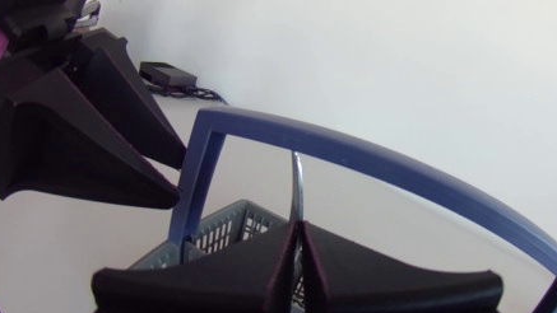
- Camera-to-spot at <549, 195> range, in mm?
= 427
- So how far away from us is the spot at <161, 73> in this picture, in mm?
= 899
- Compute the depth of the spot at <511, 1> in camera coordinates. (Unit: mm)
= 416
